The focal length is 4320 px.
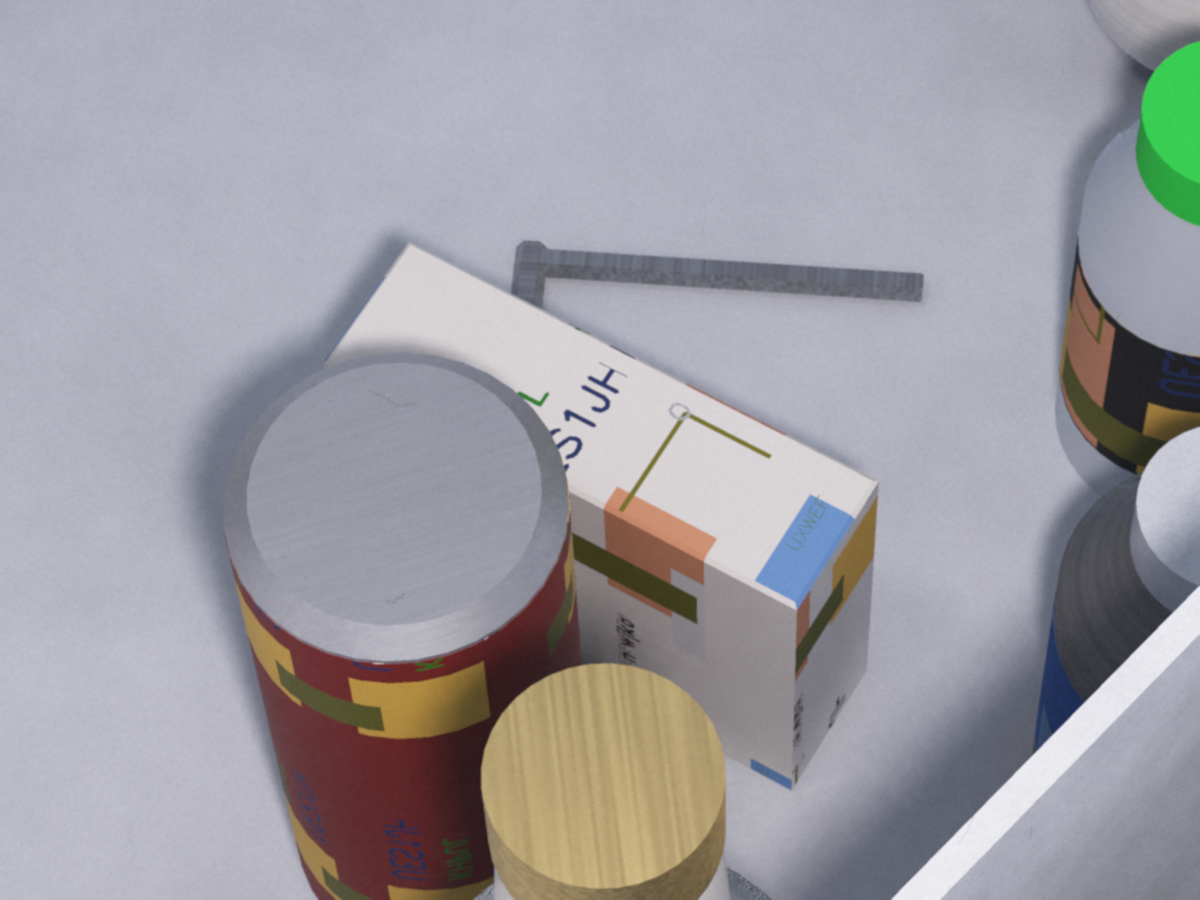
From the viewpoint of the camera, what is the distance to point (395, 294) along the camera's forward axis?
0.740 meters

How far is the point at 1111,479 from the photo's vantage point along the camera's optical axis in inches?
31.33

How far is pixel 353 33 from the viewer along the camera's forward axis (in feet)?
2.809

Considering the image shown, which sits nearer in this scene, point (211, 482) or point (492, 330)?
point (492, 330)

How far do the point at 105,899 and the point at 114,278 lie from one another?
0.128 metres

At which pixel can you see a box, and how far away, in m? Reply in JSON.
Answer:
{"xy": [671, 514], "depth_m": 0.719}

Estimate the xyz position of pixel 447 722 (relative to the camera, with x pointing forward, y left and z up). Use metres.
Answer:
(0.670, 0.024, -0.042)

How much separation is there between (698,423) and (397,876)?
91mm

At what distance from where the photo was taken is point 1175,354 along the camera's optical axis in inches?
29.39

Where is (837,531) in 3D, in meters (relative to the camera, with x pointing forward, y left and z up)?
(0.716, -0.039, -0.014)

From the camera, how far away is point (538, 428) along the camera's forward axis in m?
0.664

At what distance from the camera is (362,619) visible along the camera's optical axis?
647mm

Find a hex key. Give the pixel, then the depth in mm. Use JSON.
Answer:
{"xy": [703, 275], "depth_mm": 822}

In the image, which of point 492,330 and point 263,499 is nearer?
point 263,499

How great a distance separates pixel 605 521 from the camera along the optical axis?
724 mm

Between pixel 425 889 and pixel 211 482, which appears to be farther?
pixel 211 482

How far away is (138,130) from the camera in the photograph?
33.35 inches

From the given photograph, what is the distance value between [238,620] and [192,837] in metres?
0.044

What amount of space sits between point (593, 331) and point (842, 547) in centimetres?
11.8
